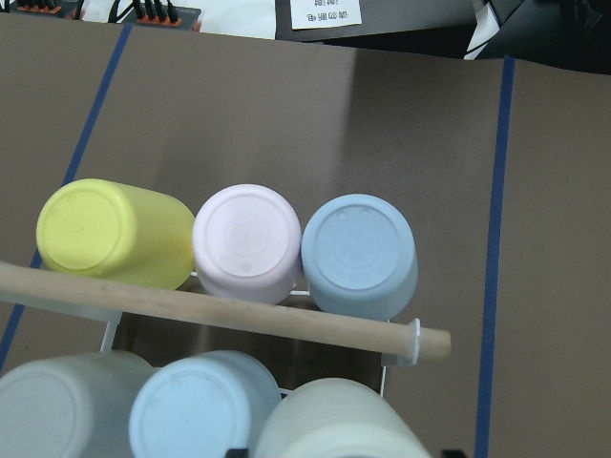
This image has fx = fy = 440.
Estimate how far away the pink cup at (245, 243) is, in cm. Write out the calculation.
Physical size ≈ 5.6 cm
Endpoints: (192, 242), (299, 245)
Size in the image = √((299 - 192)² + (245 - 242)²) = 107 px
Distance = focal length × physical size / size in the image = 440 × 5.6 / 107 = 23.0 cm
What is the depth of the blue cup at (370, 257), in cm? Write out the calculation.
Physical size ≈ 5.8 cm
Endpoints: (302, 257), (416, 257)
Size in the image = 416 - 302 = 114 px
Distance = focal length × physical size / size in the image = 440 × 5.8 / 114 = 22.4 cm
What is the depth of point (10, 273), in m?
0.219
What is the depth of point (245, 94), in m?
0.445
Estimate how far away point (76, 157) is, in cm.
43.5
